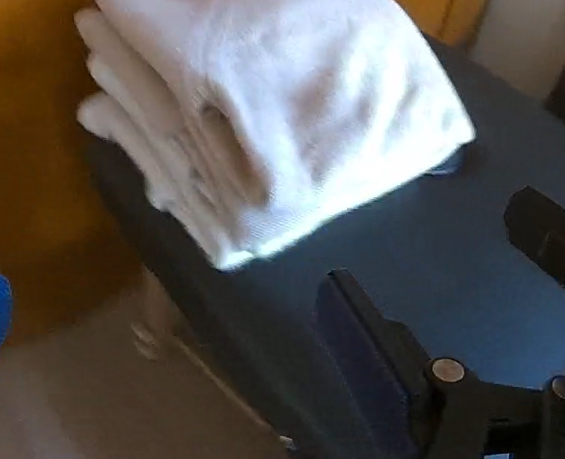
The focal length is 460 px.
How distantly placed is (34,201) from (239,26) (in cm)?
30.1

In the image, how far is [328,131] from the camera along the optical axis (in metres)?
0.273

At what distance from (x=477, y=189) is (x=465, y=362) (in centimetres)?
18.0

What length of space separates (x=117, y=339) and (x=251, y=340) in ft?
1.595

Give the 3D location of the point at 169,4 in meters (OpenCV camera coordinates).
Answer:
(-0.070, -0.147, 0.266)

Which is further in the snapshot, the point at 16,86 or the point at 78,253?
the point at 78,253

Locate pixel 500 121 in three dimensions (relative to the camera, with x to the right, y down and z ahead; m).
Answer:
(0.270, -0.114, 0.497)

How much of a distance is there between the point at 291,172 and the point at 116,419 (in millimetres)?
519

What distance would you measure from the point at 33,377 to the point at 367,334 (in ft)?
2.171

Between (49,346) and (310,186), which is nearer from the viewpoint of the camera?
(310,186)

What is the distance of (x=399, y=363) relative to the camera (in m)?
0.082

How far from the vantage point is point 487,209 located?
15.09 inches

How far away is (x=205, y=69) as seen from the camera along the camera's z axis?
0.777 feet

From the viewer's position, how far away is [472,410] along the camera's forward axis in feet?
0.230

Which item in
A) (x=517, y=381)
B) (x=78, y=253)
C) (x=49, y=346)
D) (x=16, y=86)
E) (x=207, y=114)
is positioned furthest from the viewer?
(x=49, y=346)

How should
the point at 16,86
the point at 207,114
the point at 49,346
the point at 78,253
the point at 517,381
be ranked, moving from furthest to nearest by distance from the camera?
the point at 49,346, the point at 78,253, the point at 16,86, the point at 517,381, the point at 207,114

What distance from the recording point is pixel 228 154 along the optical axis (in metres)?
0.245

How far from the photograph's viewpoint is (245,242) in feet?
0.859

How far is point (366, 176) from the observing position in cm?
29.4

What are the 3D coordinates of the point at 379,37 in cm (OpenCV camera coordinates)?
(7.9, -13.9, 31.9)

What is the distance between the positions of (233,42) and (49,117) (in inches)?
8.51

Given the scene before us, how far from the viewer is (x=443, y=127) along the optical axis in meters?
0.350
